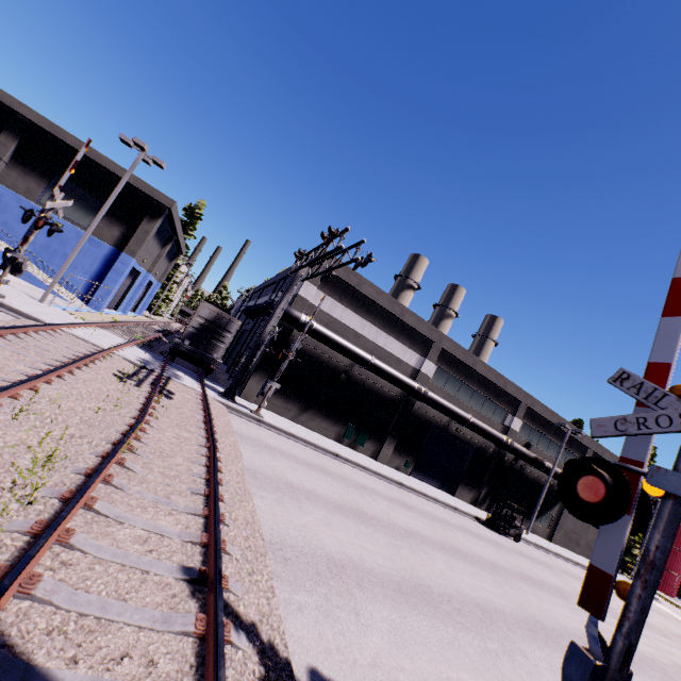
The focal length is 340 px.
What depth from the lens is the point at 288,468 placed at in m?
12.7

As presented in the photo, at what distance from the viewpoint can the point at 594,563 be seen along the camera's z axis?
3.80 metres

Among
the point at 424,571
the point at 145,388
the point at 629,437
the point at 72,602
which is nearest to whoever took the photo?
the point at 72,602

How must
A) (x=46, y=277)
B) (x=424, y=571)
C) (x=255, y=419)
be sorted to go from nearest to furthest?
(x=424, y=571) < (x=255, y=419) < (x=46, y=277)

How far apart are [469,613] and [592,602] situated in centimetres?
644

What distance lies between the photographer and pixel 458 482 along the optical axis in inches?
1116

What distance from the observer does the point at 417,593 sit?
8195 mm

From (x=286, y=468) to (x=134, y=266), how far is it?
2736cm

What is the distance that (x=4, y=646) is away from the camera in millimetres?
2836

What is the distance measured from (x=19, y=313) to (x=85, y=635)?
50.8ft

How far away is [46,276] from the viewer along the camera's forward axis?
23250 mm

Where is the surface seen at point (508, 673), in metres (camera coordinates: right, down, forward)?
(3.36, 6.66, 6.82)

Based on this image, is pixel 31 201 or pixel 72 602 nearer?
pixel 72 602

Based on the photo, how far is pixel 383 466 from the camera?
2417cm

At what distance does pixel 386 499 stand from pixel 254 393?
1008cm

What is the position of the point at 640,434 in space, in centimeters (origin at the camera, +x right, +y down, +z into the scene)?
(346, 109, 393)

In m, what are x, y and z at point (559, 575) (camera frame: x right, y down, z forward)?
(12.87, 13.81, 20.05)

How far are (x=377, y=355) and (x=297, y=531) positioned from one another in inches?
683

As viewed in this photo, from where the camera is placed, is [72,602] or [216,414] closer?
[72,602]

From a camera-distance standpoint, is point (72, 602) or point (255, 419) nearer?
point (72, 602)

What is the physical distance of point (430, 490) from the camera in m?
24.9

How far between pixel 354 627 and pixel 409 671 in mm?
998

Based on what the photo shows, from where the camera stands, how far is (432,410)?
26.8 m
